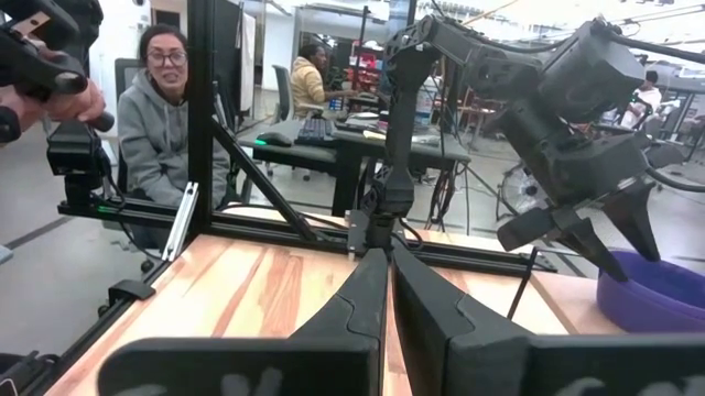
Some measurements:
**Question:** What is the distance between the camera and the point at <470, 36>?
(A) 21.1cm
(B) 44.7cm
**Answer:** B

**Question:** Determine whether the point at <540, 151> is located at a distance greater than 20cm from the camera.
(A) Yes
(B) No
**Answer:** A

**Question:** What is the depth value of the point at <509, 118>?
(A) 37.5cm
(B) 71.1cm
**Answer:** A

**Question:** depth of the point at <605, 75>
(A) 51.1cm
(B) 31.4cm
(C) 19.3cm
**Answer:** B

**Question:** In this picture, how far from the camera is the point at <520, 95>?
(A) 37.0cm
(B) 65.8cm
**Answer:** A

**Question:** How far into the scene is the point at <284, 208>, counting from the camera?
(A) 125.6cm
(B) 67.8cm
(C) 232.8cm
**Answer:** B

